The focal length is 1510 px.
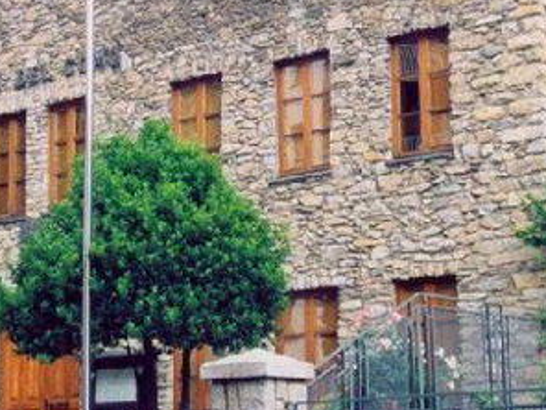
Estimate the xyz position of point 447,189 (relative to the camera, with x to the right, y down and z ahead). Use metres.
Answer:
(2.09, -0.19, 18.57)

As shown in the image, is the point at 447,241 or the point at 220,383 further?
the point at 447,241

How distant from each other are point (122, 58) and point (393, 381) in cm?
878

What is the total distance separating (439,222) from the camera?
1859cm

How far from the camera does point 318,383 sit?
44.3 ft

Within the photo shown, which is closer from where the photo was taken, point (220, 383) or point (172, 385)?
point (220, 383)

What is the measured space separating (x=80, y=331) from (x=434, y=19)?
591cm

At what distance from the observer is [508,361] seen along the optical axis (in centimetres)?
1648

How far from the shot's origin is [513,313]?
696 inches

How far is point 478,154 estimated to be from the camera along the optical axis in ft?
60.5

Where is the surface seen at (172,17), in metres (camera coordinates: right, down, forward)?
(-1.41, -2.63, 21.31)

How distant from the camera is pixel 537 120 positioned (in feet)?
59.2

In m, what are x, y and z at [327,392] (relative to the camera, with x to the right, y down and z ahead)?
(0.49, 1.69, 13.76)

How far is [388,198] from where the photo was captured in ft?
62.4

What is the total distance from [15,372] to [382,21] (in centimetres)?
757

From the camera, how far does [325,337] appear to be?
19.4m

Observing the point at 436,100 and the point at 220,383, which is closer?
the point at 220,383

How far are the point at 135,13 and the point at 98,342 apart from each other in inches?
241

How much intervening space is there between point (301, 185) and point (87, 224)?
4.18 m

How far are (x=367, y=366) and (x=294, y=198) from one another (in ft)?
19.0

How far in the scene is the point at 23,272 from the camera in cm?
1741
